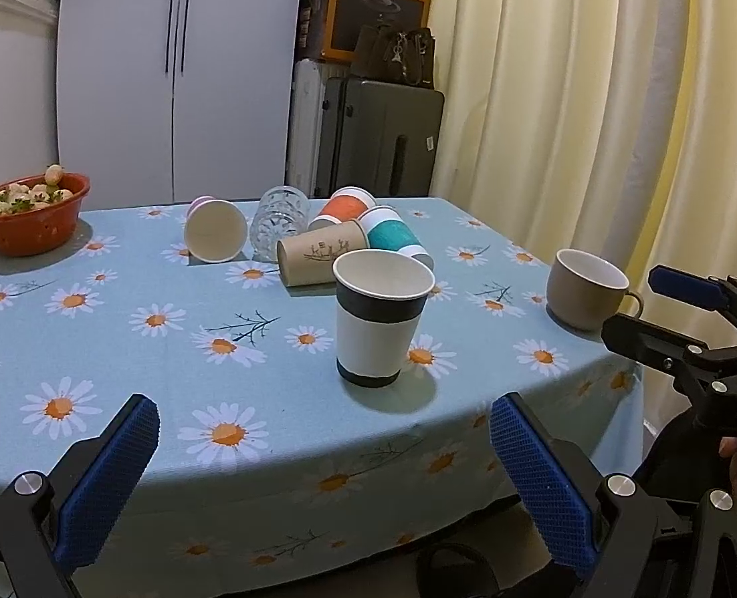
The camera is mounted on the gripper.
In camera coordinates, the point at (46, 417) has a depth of 22.3 cm.
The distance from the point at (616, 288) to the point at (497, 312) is 14.4 cm.
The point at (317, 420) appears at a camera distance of 28.6 cm.
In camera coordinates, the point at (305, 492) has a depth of 28.1 cm.
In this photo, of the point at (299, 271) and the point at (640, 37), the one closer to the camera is the point at (299, 271).
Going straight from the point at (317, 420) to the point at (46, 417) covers 20.4 cm.
